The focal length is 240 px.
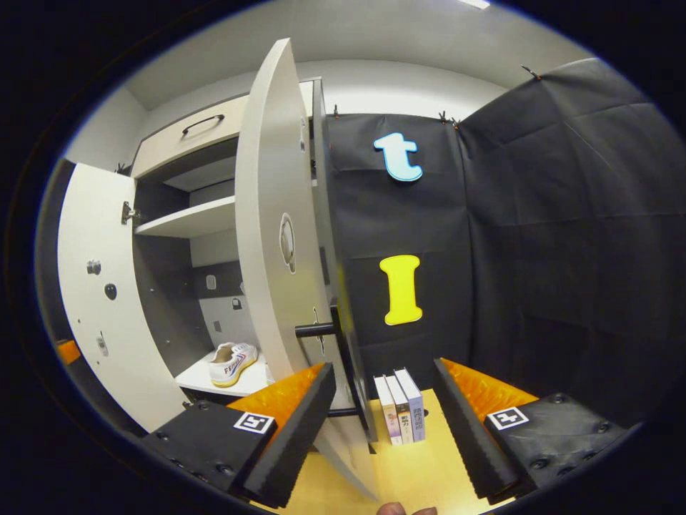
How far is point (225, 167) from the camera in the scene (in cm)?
55.1

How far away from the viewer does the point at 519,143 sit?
57.5 centimetres

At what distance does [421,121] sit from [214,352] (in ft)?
4.868

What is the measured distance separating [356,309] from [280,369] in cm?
80.0

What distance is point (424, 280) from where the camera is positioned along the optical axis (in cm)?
92.2

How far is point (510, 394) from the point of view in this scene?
0.064 metres

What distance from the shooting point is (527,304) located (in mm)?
638

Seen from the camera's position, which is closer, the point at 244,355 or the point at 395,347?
the point at 244,355

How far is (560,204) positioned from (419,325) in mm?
791

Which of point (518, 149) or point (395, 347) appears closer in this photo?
point (518, 149)

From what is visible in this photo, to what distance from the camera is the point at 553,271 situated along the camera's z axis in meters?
0.523

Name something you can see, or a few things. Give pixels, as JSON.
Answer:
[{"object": "dark bar handle", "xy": [341, 350]}]

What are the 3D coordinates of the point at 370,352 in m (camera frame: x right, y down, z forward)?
(0.107, 0.461, 0.905)

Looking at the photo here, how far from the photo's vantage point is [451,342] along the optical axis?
3.061 ft

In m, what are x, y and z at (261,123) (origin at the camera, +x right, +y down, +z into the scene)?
(-0.061, -0.104, 0.127)

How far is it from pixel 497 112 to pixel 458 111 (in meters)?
0.444

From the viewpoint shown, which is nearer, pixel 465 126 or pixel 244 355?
pixel 244 355

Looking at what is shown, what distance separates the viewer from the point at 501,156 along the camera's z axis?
68.8 cm
